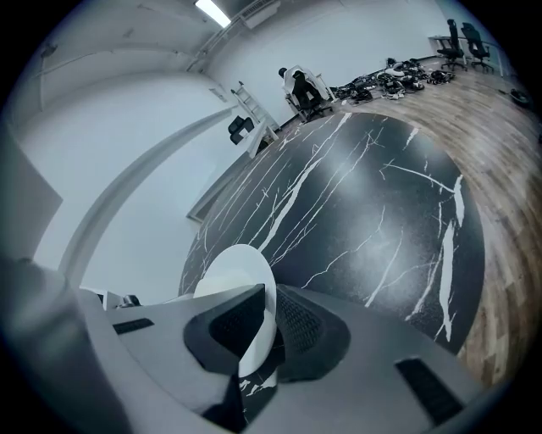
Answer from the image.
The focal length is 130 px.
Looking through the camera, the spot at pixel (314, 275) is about 12.7 centimeters away.
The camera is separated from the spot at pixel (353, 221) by 12.7 centimeters.
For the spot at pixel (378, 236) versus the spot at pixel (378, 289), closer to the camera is the spot at pixel (378, 289).
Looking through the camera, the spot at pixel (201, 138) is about 164.6 centimeters away.
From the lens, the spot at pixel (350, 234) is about 12.4 centimeters away.
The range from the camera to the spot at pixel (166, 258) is 93.0 centimeters.
